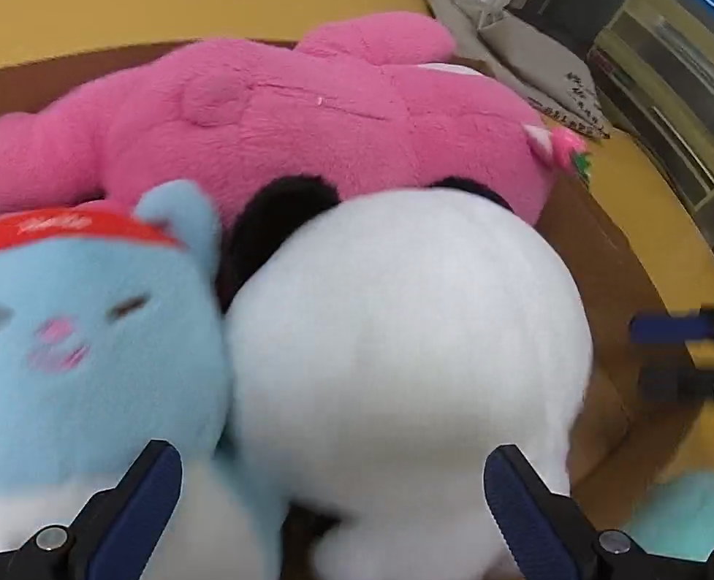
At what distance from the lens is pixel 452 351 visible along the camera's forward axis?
0.454 ft

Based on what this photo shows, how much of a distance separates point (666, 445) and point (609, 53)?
2.774 ft

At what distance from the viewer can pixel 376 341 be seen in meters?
0.14

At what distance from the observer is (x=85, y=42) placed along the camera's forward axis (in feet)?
1.13

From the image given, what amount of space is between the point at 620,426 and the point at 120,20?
2.063 feet

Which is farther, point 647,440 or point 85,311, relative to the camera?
point 647,440

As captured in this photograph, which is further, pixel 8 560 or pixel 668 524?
pixel 668 524

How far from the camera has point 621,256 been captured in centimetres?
28.1

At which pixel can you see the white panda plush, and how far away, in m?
(400, 344), 0.137 m

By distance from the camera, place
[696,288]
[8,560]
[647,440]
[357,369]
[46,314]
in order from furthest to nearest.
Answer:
[696,288] > [647,440] > [357,369] > [46,314] > [8,560]

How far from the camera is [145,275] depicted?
129mm

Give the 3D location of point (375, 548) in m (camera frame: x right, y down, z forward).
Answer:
(0.008, 0.099, 0.152)

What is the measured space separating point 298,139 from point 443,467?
0.501ft

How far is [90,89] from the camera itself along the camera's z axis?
0.20 m

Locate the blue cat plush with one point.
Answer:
[50,373]

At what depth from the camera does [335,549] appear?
15.7cm

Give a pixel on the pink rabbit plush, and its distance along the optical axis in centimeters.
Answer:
[283, 125], 19.8 centimeters

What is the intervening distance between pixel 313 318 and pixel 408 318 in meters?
0.03

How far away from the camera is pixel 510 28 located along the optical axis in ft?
1.98

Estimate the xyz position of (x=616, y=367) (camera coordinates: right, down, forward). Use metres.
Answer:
(0.206, 0.057, 0.311)
